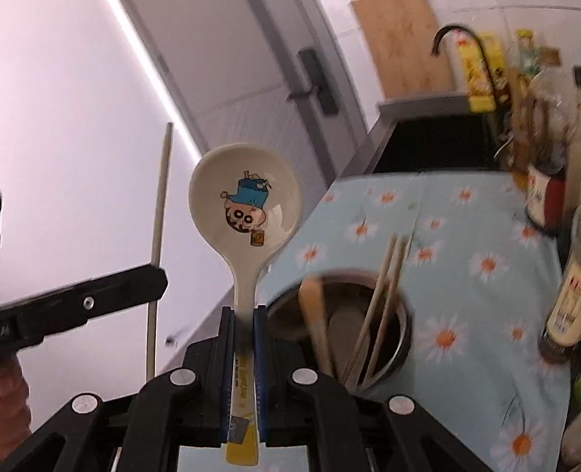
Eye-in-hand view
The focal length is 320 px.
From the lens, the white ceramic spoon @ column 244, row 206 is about 5 inches away.
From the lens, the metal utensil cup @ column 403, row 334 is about 7 inches away.
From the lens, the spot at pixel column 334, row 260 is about 20 inches away.
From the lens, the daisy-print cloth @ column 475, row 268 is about 15 inches away.
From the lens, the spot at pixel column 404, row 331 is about 7 inches away.
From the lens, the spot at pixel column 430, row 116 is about 35 inches away.
